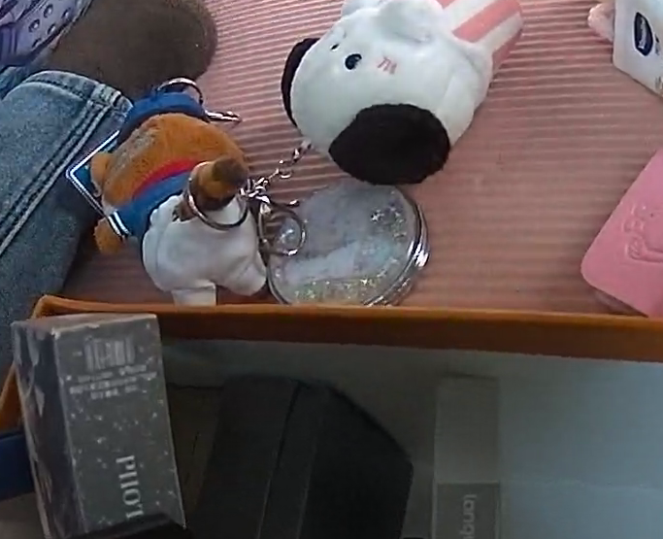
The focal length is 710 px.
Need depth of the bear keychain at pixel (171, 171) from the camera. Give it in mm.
316
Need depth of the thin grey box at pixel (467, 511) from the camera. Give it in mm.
117
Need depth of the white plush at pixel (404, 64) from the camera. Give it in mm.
273
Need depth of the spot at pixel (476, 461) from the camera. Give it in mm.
123
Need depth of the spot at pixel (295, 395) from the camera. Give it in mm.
186
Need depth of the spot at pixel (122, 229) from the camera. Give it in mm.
306
